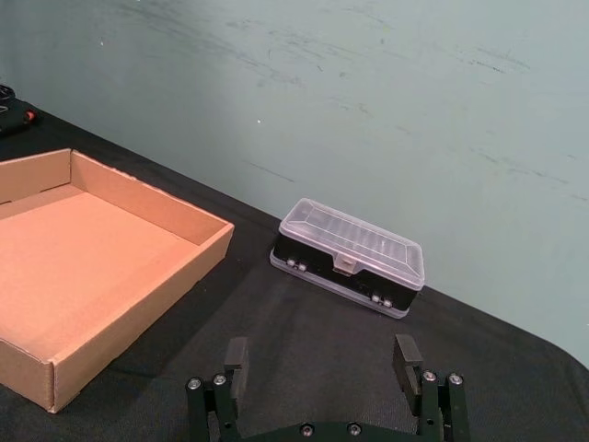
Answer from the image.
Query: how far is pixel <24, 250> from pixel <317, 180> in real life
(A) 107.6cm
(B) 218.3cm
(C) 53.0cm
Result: (C) 53.0cm
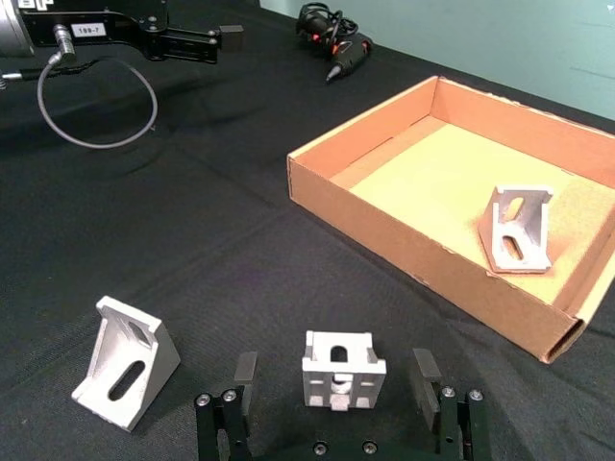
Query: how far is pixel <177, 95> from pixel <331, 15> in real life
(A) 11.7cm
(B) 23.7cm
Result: (B) 23.7cm
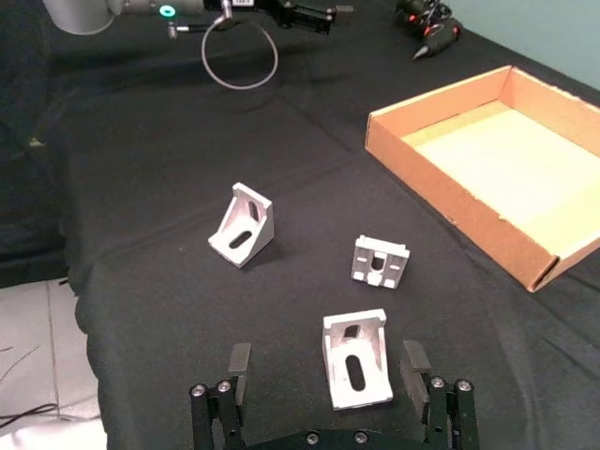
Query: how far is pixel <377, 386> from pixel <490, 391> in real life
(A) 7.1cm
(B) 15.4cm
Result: (A) 7.1cm
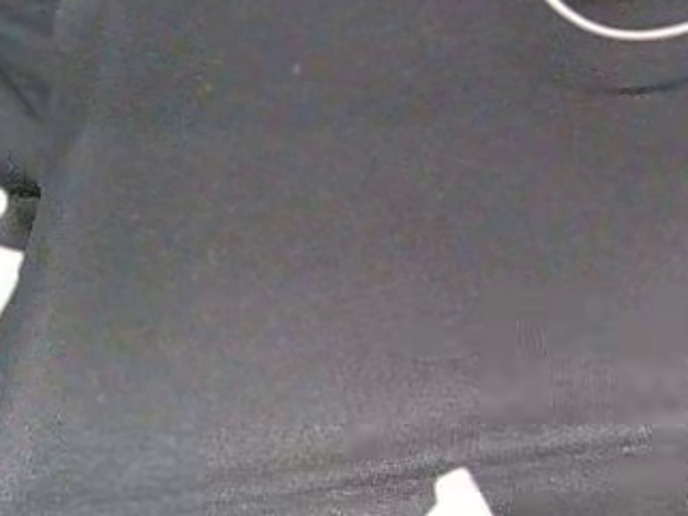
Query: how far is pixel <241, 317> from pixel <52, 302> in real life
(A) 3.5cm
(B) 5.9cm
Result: (B) 5.9cm
